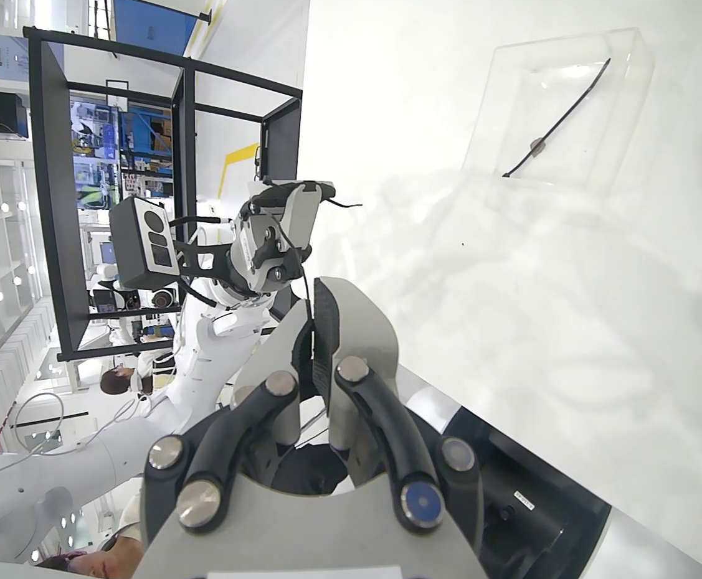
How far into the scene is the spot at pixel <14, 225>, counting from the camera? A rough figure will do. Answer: Its depth is about 347 centimetres.
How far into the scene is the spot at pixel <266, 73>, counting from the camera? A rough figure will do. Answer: Its depth is about 223 centimetres.
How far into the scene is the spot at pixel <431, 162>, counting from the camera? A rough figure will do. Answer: Its depth is about 33 centimetres.
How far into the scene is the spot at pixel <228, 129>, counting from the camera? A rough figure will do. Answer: Its depth is about 303 centimetres.
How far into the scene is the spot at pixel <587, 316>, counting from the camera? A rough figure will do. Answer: Its depth is about 23 centimetres.
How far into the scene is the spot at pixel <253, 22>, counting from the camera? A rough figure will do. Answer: Its depth is about 240 centimetres.
